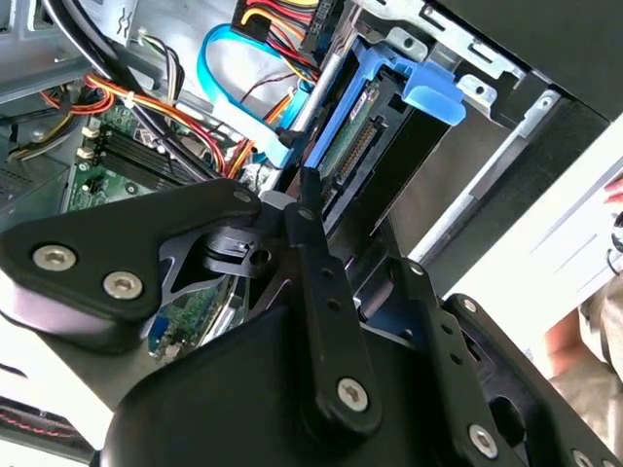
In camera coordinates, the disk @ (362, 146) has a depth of 0.138 meters.
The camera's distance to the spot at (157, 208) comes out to 0.090 meters.
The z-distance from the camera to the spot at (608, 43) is 0.132 meters.
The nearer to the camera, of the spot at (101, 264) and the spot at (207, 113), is the spot at (101, 264).
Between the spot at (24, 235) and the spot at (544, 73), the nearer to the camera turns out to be the spot at (24, 235).
